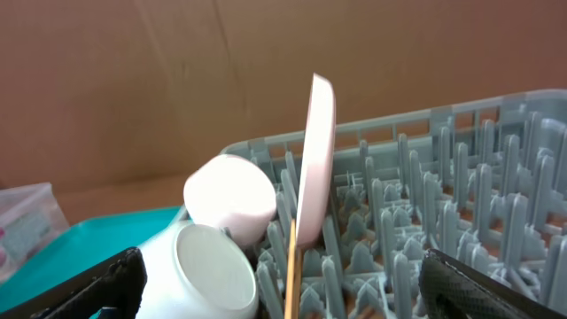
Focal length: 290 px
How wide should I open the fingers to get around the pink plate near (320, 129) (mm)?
24 mm.

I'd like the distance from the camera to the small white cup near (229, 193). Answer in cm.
33.1 cm.

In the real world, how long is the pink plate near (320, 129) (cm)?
15.3 cm.

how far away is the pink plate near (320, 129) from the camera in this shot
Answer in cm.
23.9 cm.

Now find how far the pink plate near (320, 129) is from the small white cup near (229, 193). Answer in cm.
14.5 cm.

